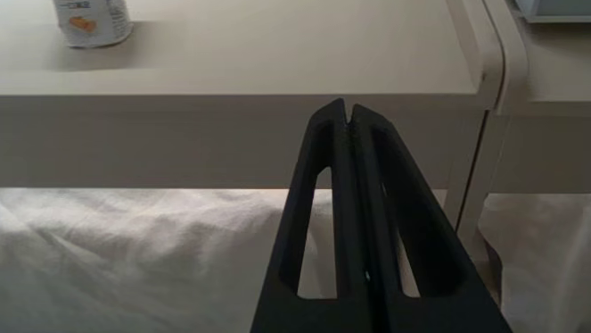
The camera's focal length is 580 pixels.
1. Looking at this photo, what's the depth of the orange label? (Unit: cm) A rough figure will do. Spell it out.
forty-two centimetres
